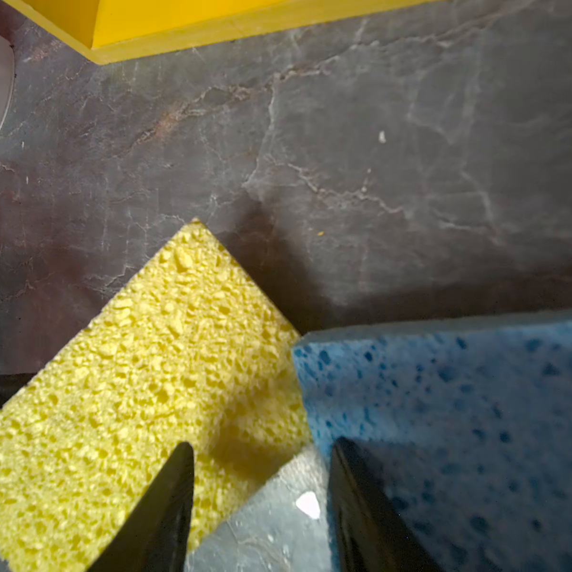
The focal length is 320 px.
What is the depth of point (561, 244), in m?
0.083
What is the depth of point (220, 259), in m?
0.110
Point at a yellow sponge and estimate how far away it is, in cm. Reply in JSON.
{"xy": [175, 370], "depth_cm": 10.6}
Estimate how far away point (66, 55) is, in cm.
22.0
